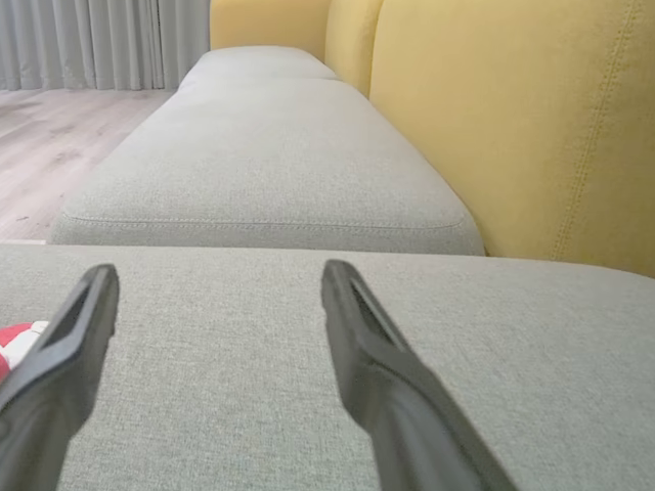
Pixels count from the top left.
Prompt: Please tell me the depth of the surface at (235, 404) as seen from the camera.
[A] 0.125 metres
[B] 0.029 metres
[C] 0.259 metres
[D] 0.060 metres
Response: [C]

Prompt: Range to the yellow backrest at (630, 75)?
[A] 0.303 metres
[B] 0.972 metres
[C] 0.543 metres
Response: [C]

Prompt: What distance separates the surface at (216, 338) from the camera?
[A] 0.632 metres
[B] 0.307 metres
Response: [B]

